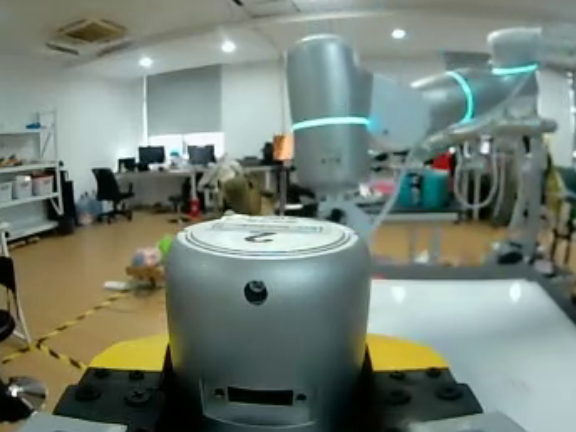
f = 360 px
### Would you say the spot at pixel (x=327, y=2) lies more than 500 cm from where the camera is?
no

